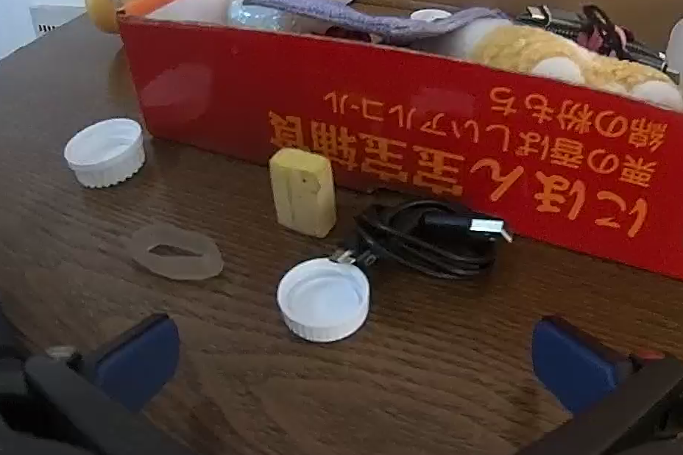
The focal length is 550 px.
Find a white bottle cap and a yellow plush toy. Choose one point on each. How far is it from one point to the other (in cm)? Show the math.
White bottle cap: pixel (323, 296), depth ~ 17.8 cm
Yellow plush toy: pixel (554, 61), depth ~ 19.0 cm
Gap in the image plane ~ 11.8 cm
Depth gap = 19.0 - 17.8 = 1.2 cm
Total distance = sqrt(gap in the image plane**2 + depth gap**2) = sqrt(11.8**2 + 1.2**2) = 11.9 cm
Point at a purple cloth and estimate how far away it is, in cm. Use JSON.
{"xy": [347, 18], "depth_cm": 22.1}
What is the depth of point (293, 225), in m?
0.21
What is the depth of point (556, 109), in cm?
16.6
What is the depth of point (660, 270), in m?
0.18
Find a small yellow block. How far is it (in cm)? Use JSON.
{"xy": [301, 190], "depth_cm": 20.4}
